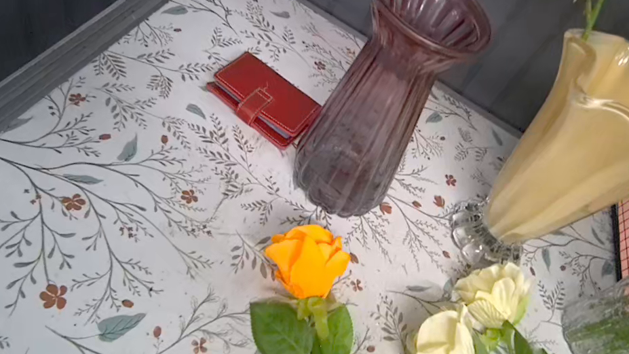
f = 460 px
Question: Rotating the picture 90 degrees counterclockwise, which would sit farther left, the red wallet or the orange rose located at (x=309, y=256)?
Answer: the red wallet

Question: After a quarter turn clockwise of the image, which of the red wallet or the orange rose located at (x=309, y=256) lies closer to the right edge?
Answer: the red wallet

